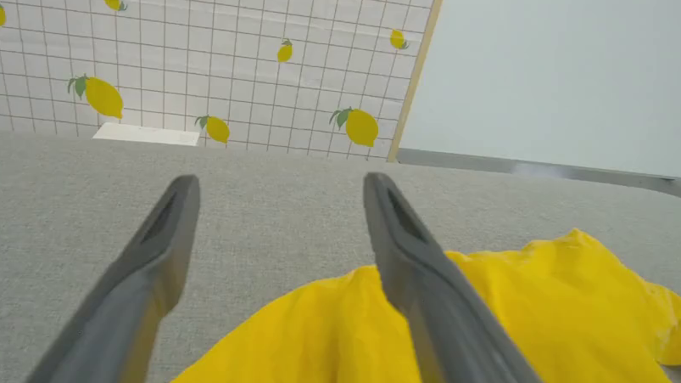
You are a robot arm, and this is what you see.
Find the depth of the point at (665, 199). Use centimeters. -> Close to 59.8 centimeters.
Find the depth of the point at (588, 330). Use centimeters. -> Close to 22.4 centimeters.
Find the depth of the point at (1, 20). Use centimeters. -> Close to 71.1 centimeters.
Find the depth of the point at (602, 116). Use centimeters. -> Close to 134.8 centimeters.
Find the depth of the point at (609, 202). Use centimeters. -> Close to 53.6 centimeters.
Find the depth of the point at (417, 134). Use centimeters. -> Close to 126.3 centimeters.
